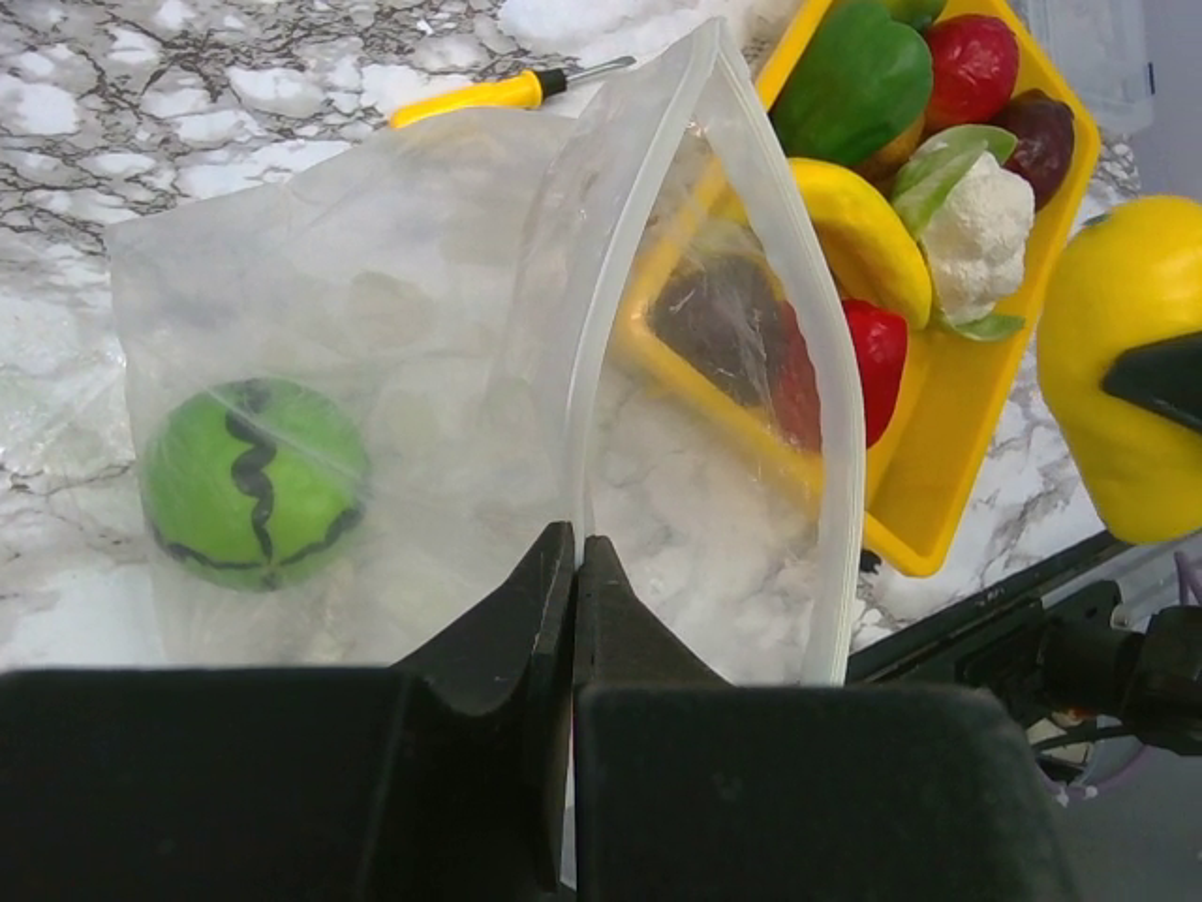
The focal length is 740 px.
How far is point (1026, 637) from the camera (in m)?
0.55
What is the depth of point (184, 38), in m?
0.32
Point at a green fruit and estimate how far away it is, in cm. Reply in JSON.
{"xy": [256, 465], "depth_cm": 31.0}
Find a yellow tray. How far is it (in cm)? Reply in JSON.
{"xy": [924, 465], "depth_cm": 46.6}
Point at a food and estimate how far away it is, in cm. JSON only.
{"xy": [857, 89], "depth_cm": 39.7}
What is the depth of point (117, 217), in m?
0.30
